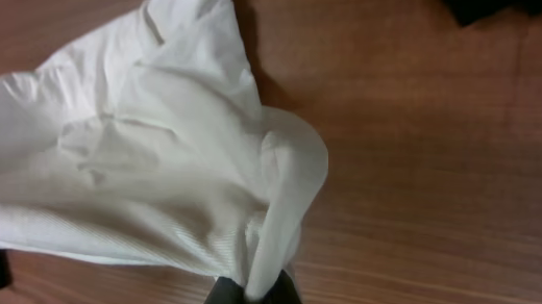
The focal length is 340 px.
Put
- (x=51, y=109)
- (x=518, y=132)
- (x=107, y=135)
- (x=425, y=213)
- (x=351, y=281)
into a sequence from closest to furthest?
(x=518, y=132) < (x=425, y=213) < (x=351, y=281) < (x=107, y=135) < (x=51, y=109)

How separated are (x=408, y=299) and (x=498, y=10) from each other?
0.758ft

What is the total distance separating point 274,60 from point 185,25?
0.301 feet

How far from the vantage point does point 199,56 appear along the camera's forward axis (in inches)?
12.41

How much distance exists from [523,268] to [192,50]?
12.83 inches

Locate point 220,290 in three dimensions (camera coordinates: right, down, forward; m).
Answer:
(-0.011, 0.030, 0.073)

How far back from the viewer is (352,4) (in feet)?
0.936

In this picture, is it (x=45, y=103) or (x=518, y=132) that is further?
(x=45, y=103)

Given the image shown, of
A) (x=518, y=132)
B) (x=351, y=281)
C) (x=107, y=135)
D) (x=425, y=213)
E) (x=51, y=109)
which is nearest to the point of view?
(x=518, y=132)

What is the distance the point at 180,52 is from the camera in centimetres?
32.2

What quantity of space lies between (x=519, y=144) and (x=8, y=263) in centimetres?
66.6

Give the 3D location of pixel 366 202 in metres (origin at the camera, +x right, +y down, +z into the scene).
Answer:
(0.082, 0.044, 0.295)

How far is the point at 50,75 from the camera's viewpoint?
0.405 m

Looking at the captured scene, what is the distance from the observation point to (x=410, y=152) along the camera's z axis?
0.279 meters

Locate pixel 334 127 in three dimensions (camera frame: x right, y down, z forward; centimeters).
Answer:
(5.5, -2.1, 30.0)

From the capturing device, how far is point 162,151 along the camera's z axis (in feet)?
1.105

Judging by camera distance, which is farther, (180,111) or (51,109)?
(51,109)

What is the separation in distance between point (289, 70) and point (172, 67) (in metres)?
0.115

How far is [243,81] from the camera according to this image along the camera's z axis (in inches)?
12.22

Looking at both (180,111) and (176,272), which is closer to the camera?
(180,111)

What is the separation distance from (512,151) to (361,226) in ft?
0.415

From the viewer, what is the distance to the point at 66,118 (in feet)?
1.305

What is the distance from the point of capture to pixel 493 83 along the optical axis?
9.99 inches
